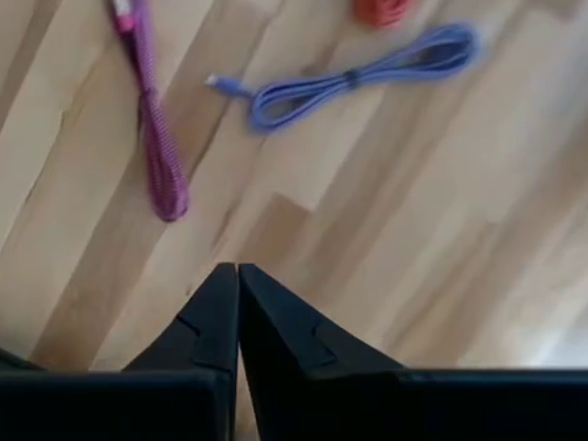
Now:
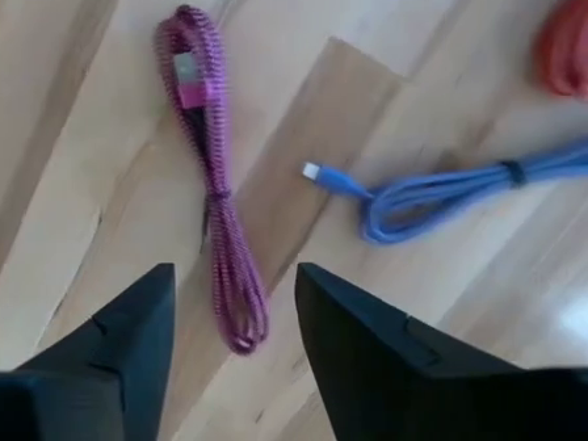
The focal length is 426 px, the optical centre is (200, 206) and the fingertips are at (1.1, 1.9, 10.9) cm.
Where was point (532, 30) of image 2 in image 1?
out of view
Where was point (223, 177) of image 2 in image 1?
[148, 78]
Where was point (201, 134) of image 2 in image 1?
[133, 51]
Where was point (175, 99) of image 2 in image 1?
[115, 26]
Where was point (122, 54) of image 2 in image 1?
out of view
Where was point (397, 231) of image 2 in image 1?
[275, 118]
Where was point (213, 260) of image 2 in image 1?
[145, 148]
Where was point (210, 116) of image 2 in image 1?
[138, 35]
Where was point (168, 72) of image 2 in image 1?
[110, 8]
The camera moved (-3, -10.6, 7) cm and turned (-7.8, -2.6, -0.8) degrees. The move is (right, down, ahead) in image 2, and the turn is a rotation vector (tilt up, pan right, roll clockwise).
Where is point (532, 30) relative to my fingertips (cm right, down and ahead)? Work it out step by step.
Match in image 1: out of view, so can't triangulate
Depth ≈ 18.3 cm
Right of the camera = (x - centre x) × depth / focal length = (532 - 200) × 18.3 / 426 = 14.3 cm
Down from the camera = (y - centre y) × depth / focal length = (30 - 206) × 18.3 / 426 = -7.6 cm
From the fingertips = (right, down, depth) - fingertips = (14.3, -7.6, 18.3) - (1.1, 1.9, 10.9) = (13.2, -9.5, 7.4) cm
Between the fingers? no
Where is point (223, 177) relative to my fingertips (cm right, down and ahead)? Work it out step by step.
Match in image 1: (148, 78)
Lens distortion: small
Corrected for the turn = (148, 78) rotated by (7.8, 2.6, 0.8) degrees = (168, 12)
Parallax in y = 12 - 177 = -165 px
Pixels from centre = 12 - 206 = -194 px
Depth = (focal length × move down - pixels from centre × move ahead) / parallax = (426 × (-10.6) - (-194) × 7) / (-165) = (-4515.6 - (-1358)) / (-165) = -3157.6 / (-165) = 19.1 cm
Right of the camera = (x - centre x) × depth / focal length = (223 - 200) × 19.1 / 426 = 1.0 cm
Down from the camera = (y - centre y) × depth / focal length = (177 - 206) × 19.1 / 426 = -1.3 cm
From the fingertips = (right, down, depth) - fingertips = (1.0, -1.3, 19.1) - (1.1, 1.9, 10.9) = (-0.1, -3.2, 8.2) cm
Between the fingers? no
